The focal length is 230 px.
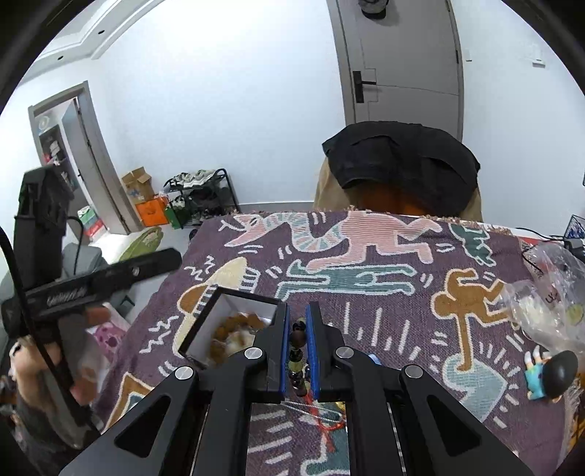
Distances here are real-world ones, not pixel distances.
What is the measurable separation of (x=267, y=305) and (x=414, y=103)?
5.280 feet

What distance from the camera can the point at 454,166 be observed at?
1.566 feet

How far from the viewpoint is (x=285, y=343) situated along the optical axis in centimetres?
8.8

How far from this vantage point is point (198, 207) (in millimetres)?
1872

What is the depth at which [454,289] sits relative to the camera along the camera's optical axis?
11.82 inches

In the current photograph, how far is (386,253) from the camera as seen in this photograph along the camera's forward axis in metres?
0.393

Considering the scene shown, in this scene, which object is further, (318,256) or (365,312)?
(318,256)

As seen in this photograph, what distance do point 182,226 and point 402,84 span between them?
7.537 feet

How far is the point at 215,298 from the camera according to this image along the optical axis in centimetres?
30.6

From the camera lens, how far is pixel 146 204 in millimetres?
2108

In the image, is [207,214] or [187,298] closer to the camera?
[187,298]

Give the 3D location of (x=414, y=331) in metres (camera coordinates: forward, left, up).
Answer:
(0.269, -0.164, -0.111)

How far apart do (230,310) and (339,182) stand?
439 mm

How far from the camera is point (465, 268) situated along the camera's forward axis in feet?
1.067

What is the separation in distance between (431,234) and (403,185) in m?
0.245

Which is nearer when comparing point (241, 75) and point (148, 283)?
point (241, 75)

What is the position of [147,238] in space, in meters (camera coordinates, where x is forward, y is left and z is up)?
(2.122, 1.661, 0.155)

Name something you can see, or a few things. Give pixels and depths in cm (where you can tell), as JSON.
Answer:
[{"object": "brown bracelet", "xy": [234, 326]}, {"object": "box", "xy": [205, 311], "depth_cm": 28.8}, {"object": "clear plastic bag", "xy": [548, 300]}]
